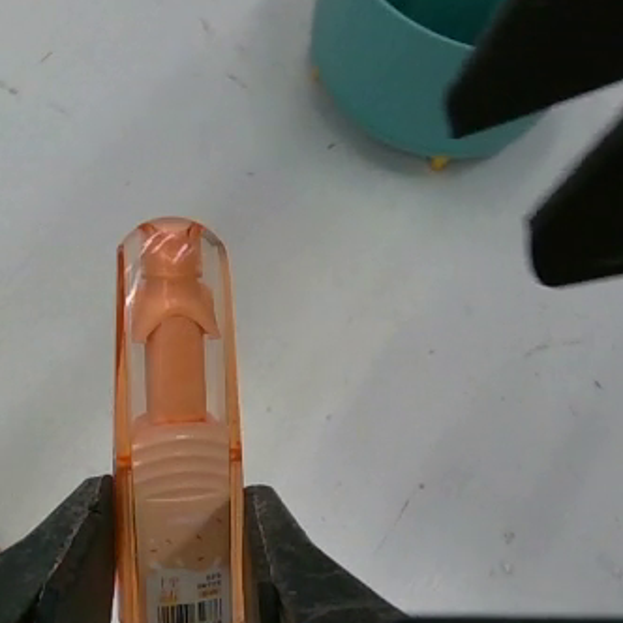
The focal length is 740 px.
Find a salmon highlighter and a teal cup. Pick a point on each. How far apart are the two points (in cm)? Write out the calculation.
Salmon highlighter: pixel (177, 430), depth: about 13.8 cm
Teal cup: pixel (419, 64), depth: about 34.9 cm
Gap in the image plane: about 20.2 cm
Depth gap = 34.9 - 13.8 = 21.1 cm
Total distance = sqrt(gap in the image plane^2 + depth gap^2) = sqrt(20.2^2 + 21.1^2) = 29.2 cm
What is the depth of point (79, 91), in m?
0.42
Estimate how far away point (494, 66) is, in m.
0.19
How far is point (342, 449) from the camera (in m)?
0.36
